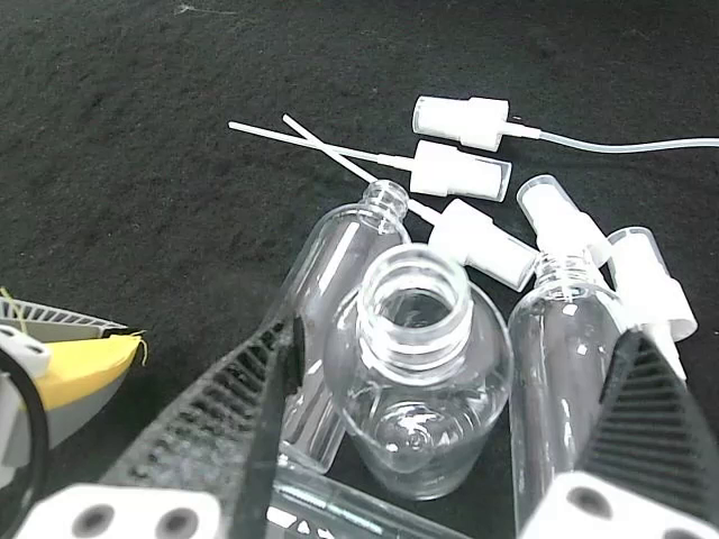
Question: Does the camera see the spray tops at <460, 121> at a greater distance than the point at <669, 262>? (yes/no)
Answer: yes

